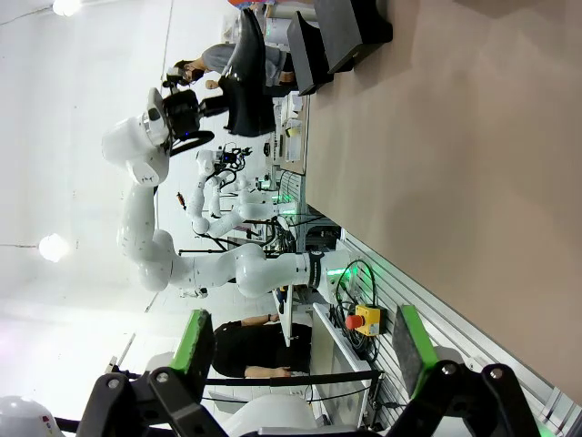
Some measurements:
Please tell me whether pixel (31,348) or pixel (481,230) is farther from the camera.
Pixel (31,348).
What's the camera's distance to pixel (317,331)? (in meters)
1.32 m.
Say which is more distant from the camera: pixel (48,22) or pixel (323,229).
Pixel (48,22).
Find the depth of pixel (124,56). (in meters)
3.81 m.
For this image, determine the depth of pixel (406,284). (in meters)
0.76 m.
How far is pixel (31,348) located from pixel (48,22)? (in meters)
4.63 m.
